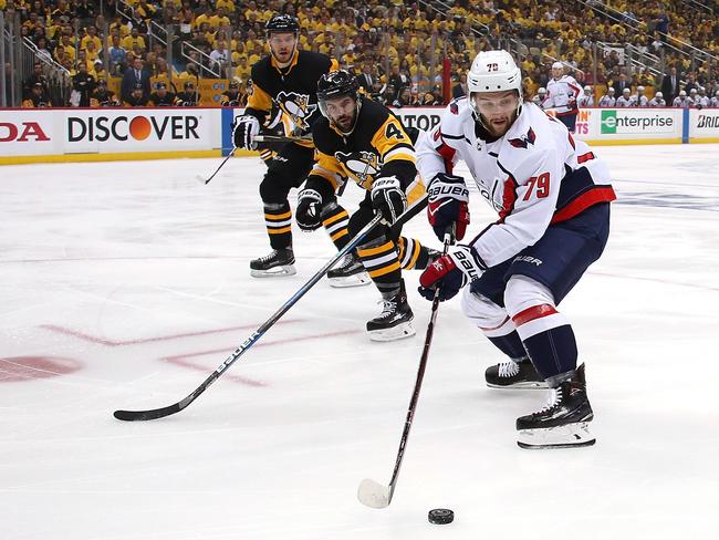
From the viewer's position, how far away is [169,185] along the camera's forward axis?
31.7 feet

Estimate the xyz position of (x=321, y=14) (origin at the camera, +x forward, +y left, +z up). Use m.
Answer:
(15.61, 0.56, 3.74)

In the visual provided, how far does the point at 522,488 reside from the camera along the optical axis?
231 cm

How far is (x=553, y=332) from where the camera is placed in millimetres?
2637

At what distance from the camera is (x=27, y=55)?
11.7 m

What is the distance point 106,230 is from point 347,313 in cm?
288

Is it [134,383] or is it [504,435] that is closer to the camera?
[504,435]

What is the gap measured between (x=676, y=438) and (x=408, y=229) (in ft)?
14.0

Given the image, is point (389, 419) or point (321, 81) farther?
point (321, 81)

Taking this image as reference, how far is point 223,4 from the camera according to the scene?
48.9 feet

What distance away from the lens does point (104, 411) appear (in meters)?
2.95

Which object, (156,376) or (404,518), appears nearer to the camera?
(404,518)

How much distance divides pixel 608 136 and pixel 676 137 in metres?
1.41

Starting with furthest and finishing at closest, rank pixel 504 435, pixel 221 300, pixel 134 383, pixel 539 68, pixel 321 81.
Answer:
pixel 539 68
pixel 221 300
pixel 321 81
pixel 134 383
pixel 504 435

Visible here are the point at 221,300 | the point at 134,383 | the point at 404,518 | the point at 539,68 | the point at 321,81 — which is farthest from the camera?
the point at 539,68

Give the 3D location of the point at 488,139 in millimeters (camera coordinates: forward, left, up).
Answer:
(2734, -331, 334)

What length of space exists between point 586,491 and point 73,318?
2.53 meters

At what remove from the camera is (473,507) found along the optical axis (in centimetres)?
220

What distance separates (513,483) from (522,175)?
30.0 inches

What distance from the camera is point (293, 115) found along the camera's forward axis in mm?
5238

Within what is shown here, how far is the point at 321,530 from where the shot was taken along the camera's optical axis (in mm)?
2066

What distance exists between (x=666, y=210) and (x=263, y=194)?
3784 mm

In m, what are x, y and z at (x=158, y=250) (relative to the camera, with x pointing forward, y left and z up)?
(5.97, 1.13, 0.11)
